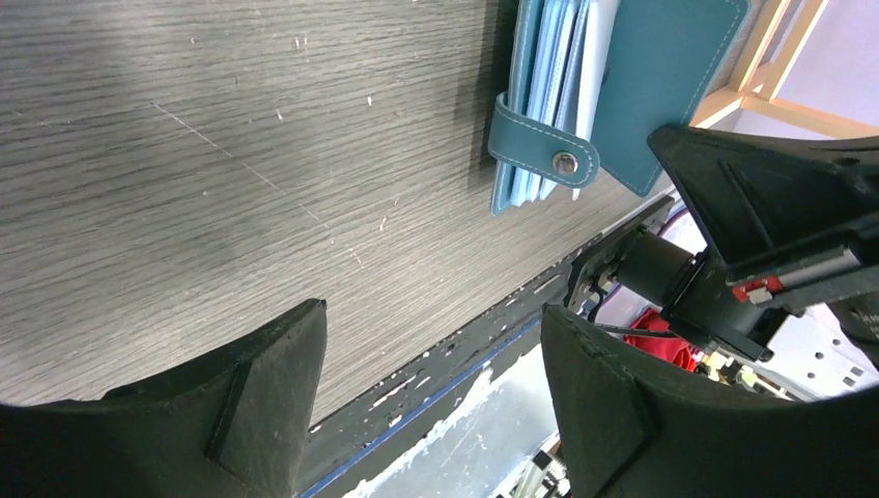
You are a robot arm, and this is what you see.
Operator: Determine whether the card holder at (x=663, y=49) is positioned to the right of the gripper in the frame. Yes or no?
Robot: Yes
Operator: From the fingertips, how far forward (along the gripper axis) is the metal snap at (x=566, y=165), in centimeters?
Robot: 5.6
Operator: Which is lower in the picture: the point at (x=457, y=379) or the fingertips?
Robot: The point at (x=457, y=379)
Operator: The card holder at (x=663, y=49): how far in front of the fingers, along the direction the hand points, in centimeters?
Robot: 12.7
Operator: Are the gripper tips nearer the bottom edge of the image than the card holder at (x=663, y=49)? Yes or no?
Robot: Yes
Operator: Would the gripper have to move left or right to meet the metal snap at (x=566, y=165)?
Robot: right
